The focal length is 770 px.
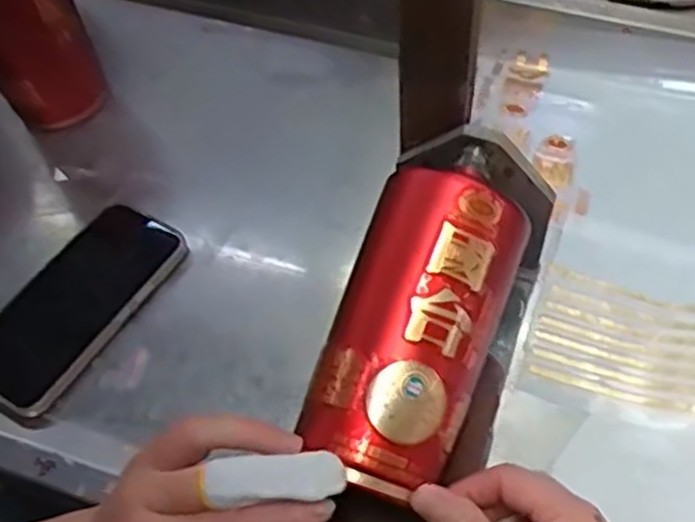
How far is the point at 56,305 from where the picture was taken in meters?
0.530

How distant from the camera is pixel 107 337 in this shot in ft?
1.706

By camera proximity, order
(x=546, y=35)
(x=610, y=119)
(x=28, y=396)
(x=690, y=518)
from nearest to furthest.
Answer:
(x=690, y=518)
(x=28, y=396)
(x=610, y=119)
(x=546, y=35)

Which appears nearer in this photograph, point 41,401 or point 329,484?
point 329,484

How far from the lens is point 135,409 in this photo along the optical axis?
49.2 cm

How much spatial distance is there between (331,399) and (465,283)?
3.44 inches

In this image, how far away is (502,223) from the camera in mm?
389

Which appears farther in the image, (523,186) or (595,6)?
(595,6)

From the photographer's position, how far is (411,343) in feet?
1.218

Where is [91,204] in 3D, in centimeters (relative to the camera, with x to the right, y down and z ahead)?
(-19.1, -4.2, 58.2)

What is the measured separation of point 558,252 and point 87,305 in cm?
32.7

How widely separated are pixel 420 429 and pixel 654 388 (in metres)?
0.190

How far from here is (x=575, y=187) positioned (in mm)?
564

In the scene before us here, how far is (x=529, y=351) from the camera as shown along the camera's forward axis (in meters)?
0.489

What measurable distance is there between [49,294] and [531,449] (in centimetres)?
33.7

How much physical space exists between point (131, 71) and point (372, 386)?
0.530 metres

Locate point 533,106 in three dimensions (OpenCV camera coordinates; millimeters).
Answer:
(151, -125, 612)

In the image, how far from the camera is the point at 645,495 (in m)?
0.439

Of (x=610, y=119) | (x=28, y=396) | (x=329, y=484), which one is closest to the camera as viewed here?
(x=329, y=484)

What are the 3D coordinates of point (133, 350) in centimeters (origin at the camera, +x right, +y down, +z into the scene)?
(-14.4, 6.0, 52.7)

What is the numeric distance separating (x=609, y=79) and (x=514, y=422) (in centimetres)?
30.1

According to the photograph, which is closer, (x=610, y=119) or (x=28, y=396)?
(x=28, y=396)

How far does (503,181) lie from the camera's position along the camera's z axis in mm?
446
